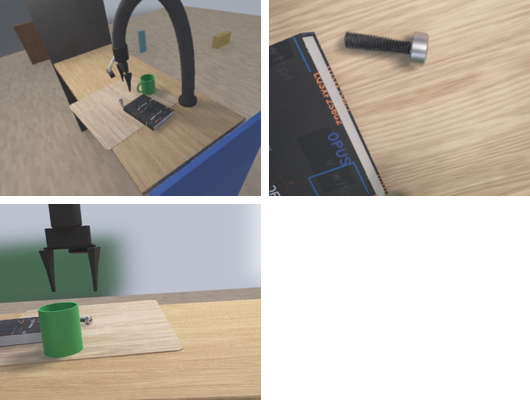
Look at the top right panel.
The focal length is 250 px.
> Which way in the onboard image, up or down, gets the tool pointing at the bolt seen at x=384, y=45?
Up
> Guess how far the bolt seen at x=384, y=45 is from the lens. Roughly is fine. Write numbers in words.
Sixteen centimetres
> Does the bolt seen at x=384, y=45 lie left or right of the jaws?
Left
